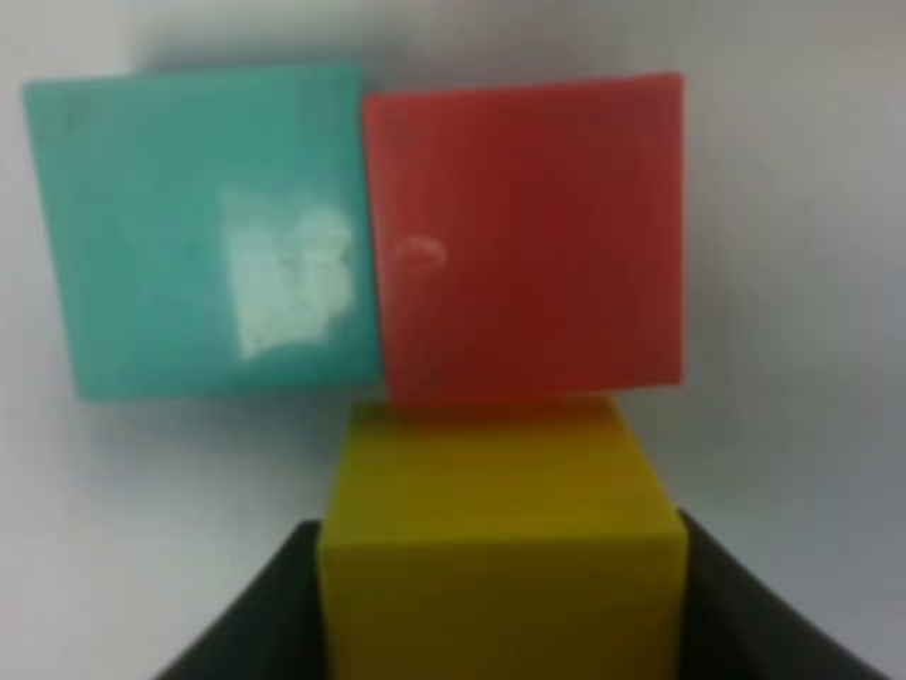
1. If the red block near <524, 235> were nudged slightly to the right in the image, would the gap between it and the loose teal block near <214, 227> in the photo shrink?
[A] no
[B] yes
[A] no
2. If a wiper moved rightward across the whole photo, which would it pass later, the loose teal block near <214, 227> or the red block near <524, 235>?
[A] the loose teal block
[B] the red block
[B] the red block
